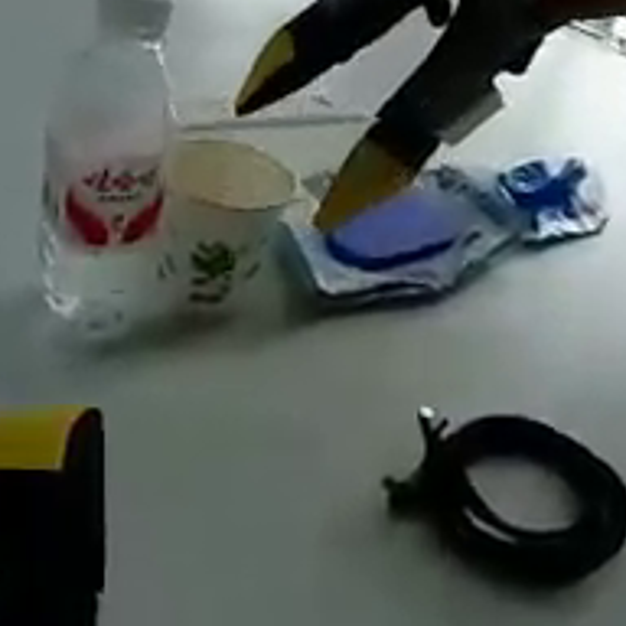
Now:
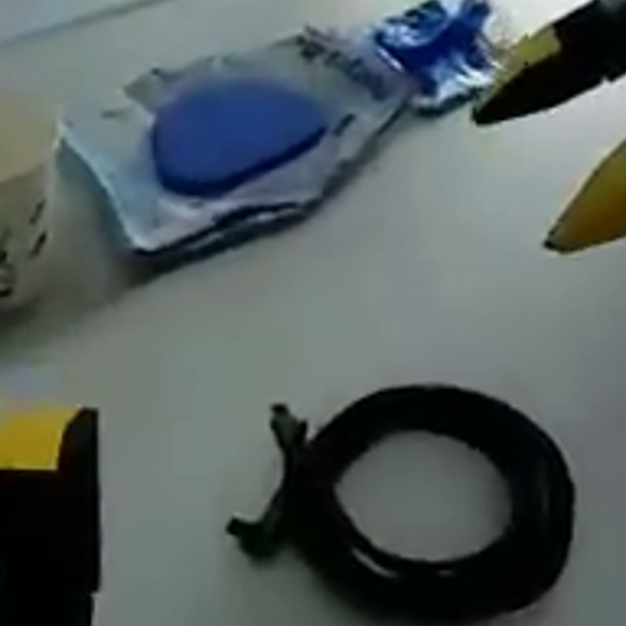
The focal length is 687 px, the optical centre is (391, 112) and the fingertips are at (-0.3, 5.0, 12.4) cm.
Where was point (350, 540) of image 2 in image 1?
[470, 506]
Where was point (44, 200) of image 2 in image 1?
[267, 235]
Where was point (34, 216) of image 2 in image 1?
[258, 245]
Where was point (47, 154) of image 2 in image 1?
[284, 200]
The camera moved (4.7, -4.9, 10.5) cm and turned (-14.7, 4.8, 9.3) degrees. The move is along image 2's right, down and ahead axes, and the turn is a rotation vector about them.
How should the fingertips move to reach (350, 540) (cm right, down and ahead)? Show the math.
Match in image 1: (470, 506)
Lens distortion: large, but it has little effect on this depth
Without the rotation = (470, 506) rotated by (14.7, -4.8, -9.3) degrees = (450, 285)
Parallax in y = 285 - 540 = -255 px
Pixels from centre = 285 - 112 = 173 px
Depth = (focal length × move down - pixels from centre × move ahead) / parallax = (687 × (-4.9) - 173 × 10.5) / (-255) = (-3366.3 - 1816.5) / (-255) = -5182.8 / (-255) = 20.3 cm
Right of the camera ≈ -1.4 cm
Down from the camera ≈ 14.7 cm
Offset = (right, down, depth) - fingertips = (-1.4, 14.7, 20.3) - (-0.3, 5.0, 12.4) = (-1.1, 9.7, 7.9) cm
Would the fingertips close on that exact spot? no
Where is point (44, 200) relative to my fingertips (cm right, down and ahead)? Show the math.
Match in image 1: (267, 235)
Lens distortion: too large to triangulate
Estimated depth ≈ 23.6 cm
Right of the camera ≈ -13.2 cm
Down from the camera ≈ 3.3 cm
Offset = (right, down, depth) - fingertips = (-13.2, 3.3, 23.6) - (-0.3, 5.0, 12.4) = (-12.9, -1.7, 11.2) cm
Would the fingertips close on that exact spot? no
